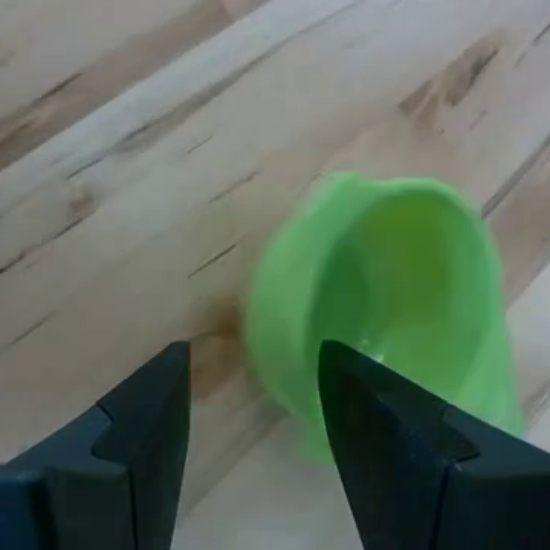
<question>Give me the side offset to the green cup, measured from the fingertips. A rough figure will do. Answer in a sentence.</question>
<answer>Compared with the fingertips, the green cup sits off to the side by 0.04 metres right.</answer>
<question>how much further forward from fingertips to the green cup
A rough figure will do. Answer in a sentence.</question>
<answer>Ignoring sideways offset, the green cup is ahead of the fingertips along the gripper's pointing direction by 0.04 metres.</answer>
